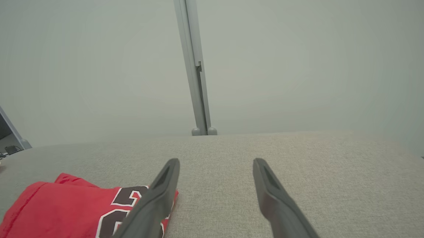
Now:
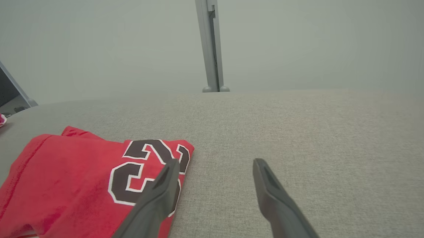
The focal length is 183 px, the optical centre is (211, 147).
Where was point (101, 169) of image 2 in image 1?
[90, 216]
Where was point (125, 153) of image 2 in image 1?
[114, 200]
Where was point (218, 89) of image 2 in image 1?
[206, 130]
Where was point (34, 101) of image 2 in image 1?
[27, 142]
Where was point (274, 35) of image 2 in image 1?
[253, 85]
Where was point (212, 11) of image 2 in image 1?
[199, 66]
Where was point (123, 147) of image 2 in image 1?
[112, 194]
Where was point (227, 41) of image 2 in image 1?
[213, 90]
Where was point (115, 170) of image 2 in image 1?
[103, 217]
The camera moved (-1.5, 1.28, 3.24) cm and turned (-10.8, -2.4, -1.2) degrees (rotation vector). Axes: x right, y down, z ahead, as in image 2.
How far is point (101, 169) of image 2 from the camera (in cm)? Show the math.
In image 1: (90, 216)
Lens distortion: small
Without the rotation = (90, 216) rotated by (10.8, 2.4, 1.2) degrees = (105, 175)
Parallax in y = 175 - 169 = 6 px, too small to triangulate
Depth by eye ≈ 18.0 cm
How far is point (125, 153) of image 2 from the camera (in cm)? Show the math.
In image 1: (114, 200)
Lens distortion: small
Without the rotation = (114, 200) rotated by (10.8, 2.4, 1.2) degrees = (126, 162)
Parallax in y = 162 - 153 = 9 px, too small to triangulate
Depth by eye ≈ 19.8 cm
